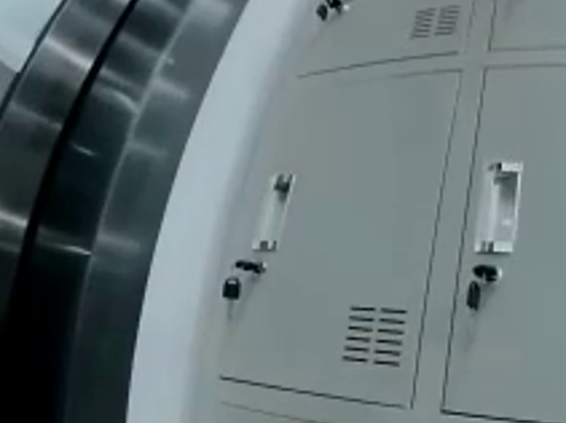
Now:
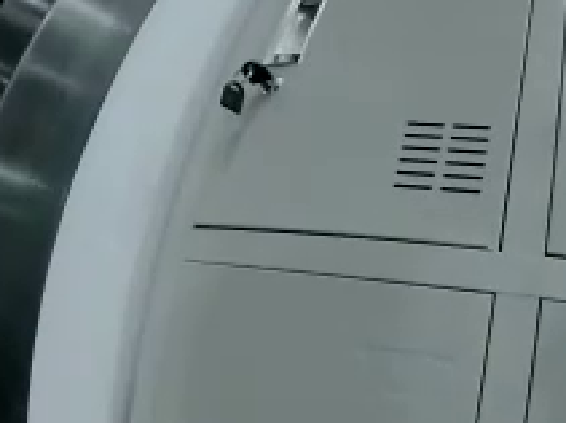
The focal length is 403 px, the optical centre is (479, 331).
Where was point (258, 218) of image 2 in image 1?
[259, 377]
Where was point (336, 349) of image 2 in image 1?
out of view
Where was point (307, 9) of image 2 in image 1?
[281, 190]
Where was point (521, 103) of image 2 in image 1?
[428, 288]
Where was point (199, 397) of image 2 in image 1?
out of view
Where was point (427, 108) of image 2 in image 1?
[363, 294]
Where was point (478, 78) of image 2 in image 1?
[399, 266]
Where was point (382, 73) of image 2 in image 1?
[332, 261]
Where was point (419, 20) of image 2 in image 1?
[358, 207]
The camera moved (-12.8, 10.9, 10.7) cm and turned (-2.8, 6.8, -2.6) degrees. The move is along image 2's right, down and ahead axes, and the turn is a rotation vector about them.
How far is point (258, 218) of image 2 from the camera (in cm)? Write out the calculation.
In image 1: (259, 377)
Lens distortion: too large to triangulate
Depth by eye ≈ 28.9 cm
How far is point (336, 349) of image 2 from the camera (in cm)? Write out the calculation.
In image 1: out of view, so can't triangulate
Depth by eye ≈ 27.0 cm
